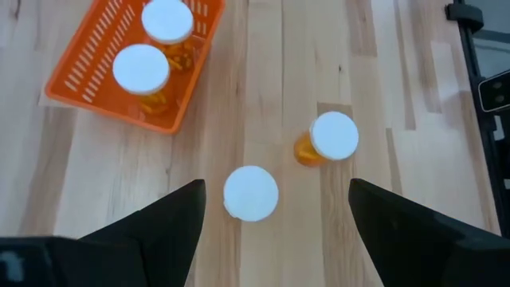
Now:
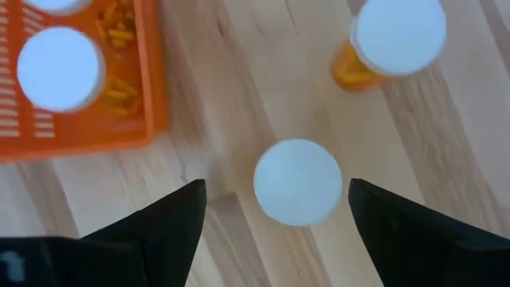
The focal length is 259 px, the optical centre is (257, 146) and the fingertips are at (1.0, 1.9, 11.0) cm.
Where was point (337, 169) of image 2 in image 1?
[277, 195]
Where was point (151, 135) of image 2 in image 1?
[175, 130]
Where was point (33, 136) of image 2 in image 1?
[80, 95]
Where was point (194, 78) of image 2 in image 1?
[206, 111]
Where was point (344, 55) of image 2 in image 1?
[303, 138]
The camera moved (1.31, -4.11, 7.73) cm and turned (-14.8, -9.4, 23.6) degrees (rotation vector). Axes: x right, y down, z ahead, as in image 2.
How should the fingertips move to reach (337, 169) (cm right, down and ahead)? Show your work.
Match in image 1: (277, 195)
Lens distortion: small
Without the rotation = (277, 195) rotated by (14.8, 9.4, -23.6) degrees = (324, 108)
Disparity in y = 108 - 169 = -61 px
Pixels from centre = 108 - 146 = -38 px
Depth = (focal length · move down - pixels from centre · move ahead) / disparity = (259 · (-4.11) - (-38) · 7.73) / (-61) = (-1064.49 - (-293.74)) / (-61) = -770.75 / (-61) = 12.6 cm
Right of the camera = (x - centre x) · depth / focal length = (337 - 257) · 12.6 / 259 = 3.9 cm
Down from the camera = (y - centre y) · depth / focal length = (169 - 146) · 12.6 / 259 = 1.1 cm
Offset = (right, down, depth) - fingertips = (3.9, 1.1, 12.6) - (1.0, 1.9, 11.0) = (2.9, -0.8, 1.6) cm
Between the fingers? no
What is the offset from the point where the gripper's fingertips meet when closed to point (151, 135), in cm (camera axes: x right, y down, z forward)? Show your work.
Match in image 1: (175, 130)
Lens distortion: small
Without the rotation = (175, 130) rotated by (14.8, 9.4, -23.6) degrees = (204, 90)
Disparity in x = 204 - 151 = 53 px
Pixels from centre = 204 - 257 = -53 px
Depth = (focal length · move right - pixels from centre · move ahead) / disparity = (259 · 1.31 - (-53) · 7.73) / 53 = (339.29 - (-409.69)) / 53 = 748.98 / 53 = 14.1 cm
Right of the camera = (x - centre x) · depth / focal length = (151 - 257) · 14.1 / 259 = -5.8 cm
Down from the camera = (y - centre y) · depth / focal length = (135 - 146) · 14.1 / 259 = -0.6 cm
Offset = (right, down, depth) - fingertips = (-5.8, -0.6, 14.1) - (1.0, 1.9, 11.0) = (-6.8, -2.5, 3.1) cm
Between the fingers? no
